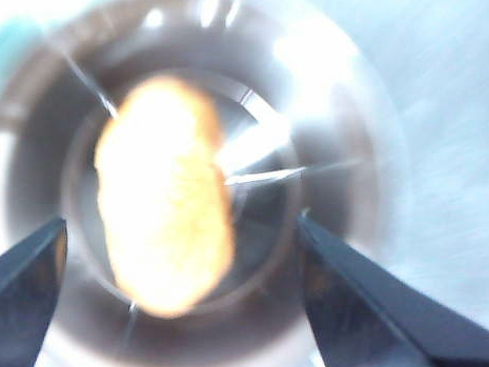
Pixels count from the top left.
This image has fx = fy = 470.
From the tips of the fingers, how far forward along the approach axis is the potato near 163,194, in inches?
Answer: 1.8
